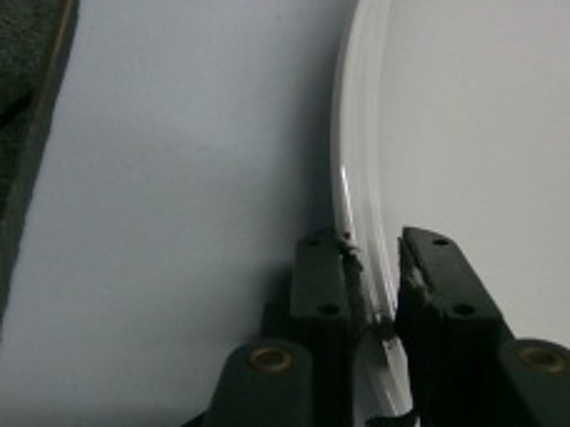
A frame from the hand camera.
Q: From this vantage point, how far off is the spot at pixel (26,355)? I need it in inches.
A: approximately 3.6 in
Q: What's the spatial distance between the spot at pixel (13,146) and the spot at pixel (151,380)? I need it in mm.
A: approximately 707 mm
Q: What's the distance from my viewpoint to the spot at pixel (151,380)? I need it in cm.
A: approximately 10.3 cm
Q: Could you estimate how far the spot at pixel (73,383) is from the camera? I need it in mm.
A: approximately 96 mm
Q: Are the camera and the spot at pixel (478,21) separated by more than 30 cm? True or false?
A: false
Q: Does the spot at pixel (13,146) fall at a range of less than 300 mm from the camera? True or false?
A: false
